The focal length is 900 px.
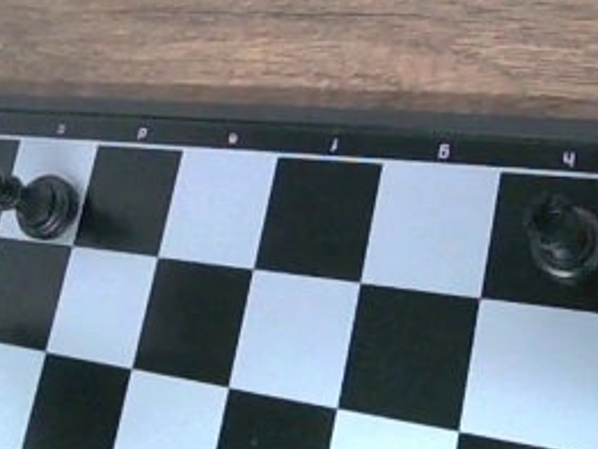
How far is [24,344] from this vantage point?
0.270 meters

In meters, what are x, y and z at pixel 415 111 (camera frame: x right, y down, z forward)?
(0.031, -0.029, 0.231)

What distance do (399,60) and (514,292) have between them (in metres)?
0.083

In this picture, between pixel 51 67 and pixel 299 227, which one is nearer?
pixel 299 227

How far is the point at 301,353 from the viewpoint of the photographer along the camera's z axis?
22.8 cm

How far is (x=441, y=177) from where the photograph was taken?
8.75 inches

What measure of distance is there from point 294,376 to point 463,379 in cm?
4.4

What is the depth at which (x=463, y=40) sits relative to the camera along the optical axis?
24.8 cm

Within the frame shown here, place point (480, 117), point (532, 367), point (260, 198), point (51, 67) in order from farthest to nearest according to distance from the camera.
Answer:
point (51, 67)
point (260, 198)
point (480, 117)
point (532, 367)

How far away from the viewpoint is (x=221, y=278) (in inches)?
9.63

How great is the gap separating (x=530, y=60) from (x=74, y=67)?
0.521 ft

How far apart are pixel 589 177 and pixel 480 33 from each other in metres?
0.062

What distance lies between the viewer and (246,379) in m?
0.233

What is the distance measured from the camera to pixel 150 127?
27.0 centimetres

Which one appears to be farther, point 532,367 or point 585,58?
point 585,58

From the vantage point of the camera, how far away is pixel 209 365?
0.786 feet

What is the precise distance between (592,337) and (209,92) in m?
0.145

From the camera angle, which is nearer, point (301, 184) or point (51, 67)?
point (301, 184)

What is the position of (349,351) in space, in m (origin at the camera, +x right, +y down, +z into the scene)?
(0.013, 0.032, 0.222)

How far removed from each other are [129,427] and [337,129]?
9.8 centimetres

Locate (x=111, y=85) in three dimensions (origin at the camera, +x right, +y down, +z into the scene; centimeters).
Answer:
(-6.2, -4.6, 30.4)

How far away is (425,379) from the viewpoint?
21.1 cm

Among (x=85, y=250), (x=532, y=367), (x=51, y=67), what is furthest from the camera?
(x=51, y=67)
